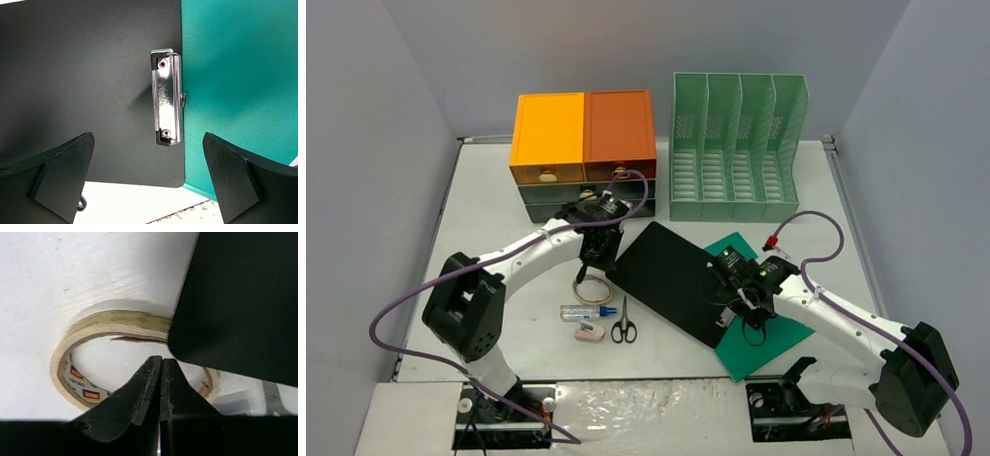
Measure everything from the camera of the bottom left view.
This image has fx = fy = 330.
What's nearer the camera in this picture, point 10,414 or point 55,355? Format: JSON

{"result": "point 55,355"}

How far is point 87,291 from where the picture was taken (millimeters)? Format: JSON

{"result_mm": 200}

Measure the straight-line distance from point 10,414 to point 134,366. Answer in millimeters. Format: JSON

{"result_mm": 107}

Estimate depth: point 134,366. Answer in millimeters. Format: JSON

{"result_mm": 223}

